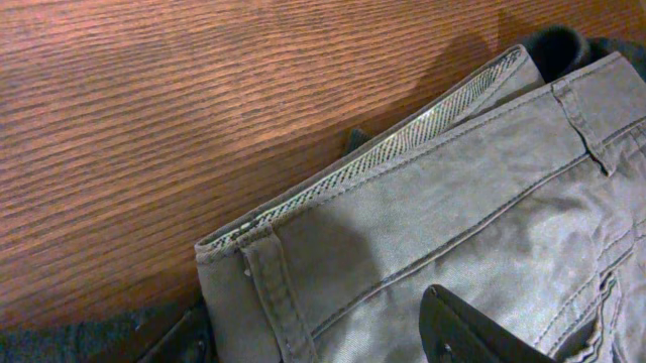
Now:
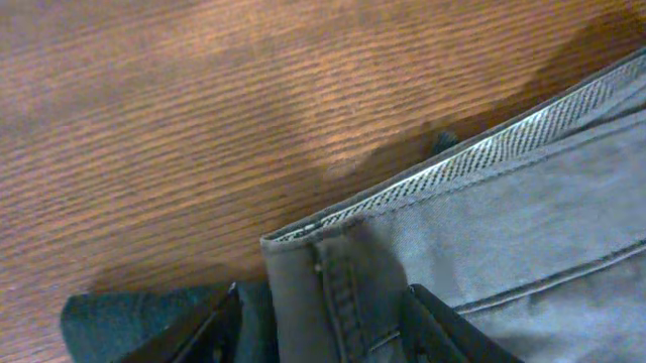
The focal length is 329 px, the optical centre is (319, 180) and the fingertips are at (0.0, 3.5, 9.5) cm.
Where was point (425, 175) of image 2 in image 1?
[349, 168]
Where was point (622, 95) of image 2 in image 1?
[481, 98]
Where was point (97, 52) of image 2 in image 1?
out of view
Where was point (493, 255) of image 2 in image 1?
[407, 231]
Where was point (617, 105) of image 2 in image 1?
[478, 106]
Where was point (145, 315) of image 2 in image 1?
[80, 347]
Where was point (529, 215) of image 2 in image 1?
[430, 194]
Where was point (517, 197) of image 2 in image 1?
[420, 180]
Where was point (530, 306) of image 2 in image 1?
[436, 267]
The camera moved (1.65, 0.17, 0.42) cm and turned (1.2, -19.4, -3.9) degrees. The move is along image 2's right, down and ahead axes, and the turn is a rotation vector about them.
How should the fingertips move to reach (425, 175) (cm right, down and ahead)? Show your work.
Match in image 1: (349, 168)
Lens distortion: small
With the camera's turn undone = (349, 168) rotated by (-1.2, 19.4, 3.9) degrees = (470, 180)
Shift in x = 470 - 425 = 45 px
Pixels from centre = 470 - 319 = 151 px
Depth = (focal length · move right - pixels from centre · move ahead) / shift = (329 · 1.65 - 151 · 0.42) / 45 = (542.85 - 63.42) / 45 = 479.43 / 45 = 10.7 cm
Right of the camera = (x - centre x) · depth / focal length = (425 - 319) · 10.7 / 329 = 3.4 cm
Down from the camera = (y - centre y) · depth / focal length = (175 - 180) · 10.7 / 329 = -0.2 cm
Offset = (right, down, depth) - fingertips = (3.4, -0.2, 10.7) - (0.0, 3.5, 9.5) = (3.4, -3.7, 1.2) cm
Is that point where the fingertips would close? no
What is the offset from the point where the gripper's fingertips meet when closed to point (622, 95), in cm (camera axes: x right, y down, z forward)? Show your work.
Match in image 1: (481, 98)
Lens distortion: small
With the camera's turn undone = (481, 98) rotated by (-1.2, 19.4, 3.9) degrees = (661, 102)
Shift in x = 661 - 622 = 39 px
Pixels from centre = 661 - 319 = 342 px
Depth = (focal length · move right - pixels from centre · move ahead) / shift = (329 · 1.65 - 342 · 0.42) / 39 = (542.85 - 143.64) / 39 = 399.21 / 39 = 10.2 cm
Right of the camera = (x - centre x) · depth / focal length = (622 - 319) · 10.2 / 329 = 9.4 cm
Down from the camera = (y - centre y) · depth / focal length = (95 - 180) · 10.2 / 329 = -2.6 cm
Offset = (right, down, depth) - fingertips = (9.4, -2.6, 10.2) - (0.0, 3.5, 9.5) = (9.4, -6.1, 0.7) cm
Is that point where the fingertips would close? no
